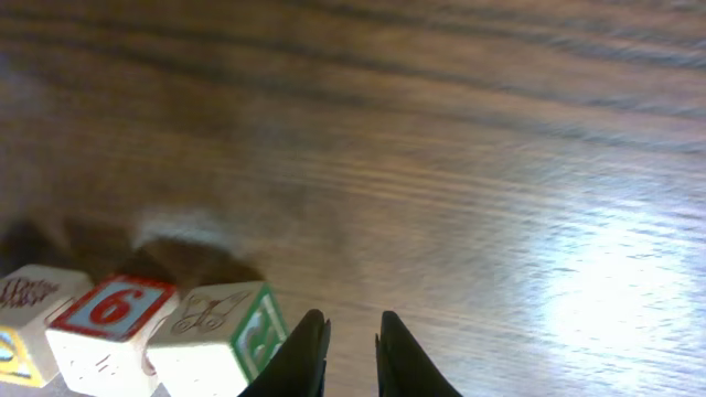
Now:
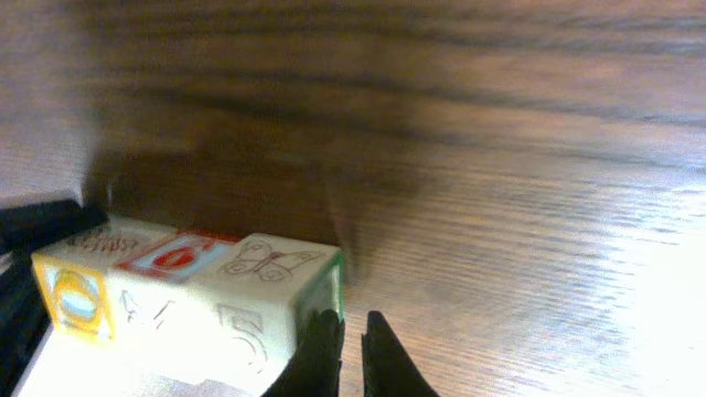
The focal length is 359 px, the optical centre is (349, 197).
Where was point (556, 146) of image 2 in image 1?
[438, 109]
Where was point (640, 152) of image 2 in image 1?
[498, 116]
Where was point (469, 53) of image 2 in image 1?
[370, 26]
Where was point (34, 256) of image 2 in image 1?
out of view
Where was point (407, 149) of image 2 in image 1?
[320, 109]
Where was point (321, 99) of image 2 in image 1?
[244, 61]
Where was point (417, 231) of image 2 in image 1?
[329, 184]
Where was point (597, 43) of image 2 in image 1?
[465, 25]
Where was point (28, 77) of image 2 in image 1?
out of view
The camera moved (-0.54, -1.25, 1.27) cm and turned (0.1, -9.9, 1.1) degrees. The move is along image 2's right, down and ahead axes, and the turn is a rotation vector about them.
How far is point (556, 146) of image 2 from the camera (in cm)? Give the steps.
Match in image 1: (438, 109)
Lens distortion: small
Corrected for the turn = (438, 109) rotated by (-0.1, 9.9, -1.1) degrees = (506, 102)
Shift in x = 506 - 556 = -50 px
Pixels from centre = 506 - 349 = 157 px
Depth = (focal length · move right - pixels from centre · move ahead) / shift = (359 · (-0.54) - 157 · 1.27) / (-50) = (-193.86 - 199.39) / (-50) = -393.25 / (-50) = 7.9 cm
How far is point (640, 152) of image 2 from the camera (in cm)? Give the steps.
Match in image 1: (498, 116)
Lens distortion: small
Corrected for the turn = (498, 116) rotated by (-0.1, 9.9, -1.1) degrees = (575, 105)
Shift in x = 575 - 640 = -65 px
Pixels from centre = 575 - 349 = 226 px
Depth = (focal length · move right - pixels from centre · move ahead) / shift = (359 · (-0.54) - 226 · 1.27) / (-65) = (-193.86 - 287.02) / (-65) = -480.88 / (-65) = 7.4 cm
